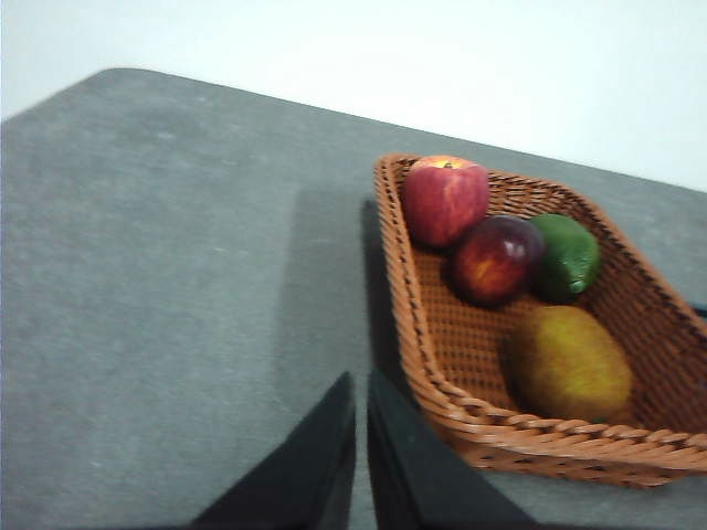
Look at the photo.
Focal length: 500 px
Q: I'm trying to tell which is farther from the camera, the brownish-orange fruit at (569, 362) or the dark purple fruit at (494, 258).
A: dark purple fruit
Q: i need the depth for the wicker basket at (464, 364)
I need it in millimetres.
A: 301
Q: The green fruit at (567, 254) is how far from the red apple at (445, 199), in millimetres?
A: 94
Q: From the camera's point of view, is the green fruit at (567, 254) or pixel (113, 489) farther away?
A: green fruit at (567, 254)
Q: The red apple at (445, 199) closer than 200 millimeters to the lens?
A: No.
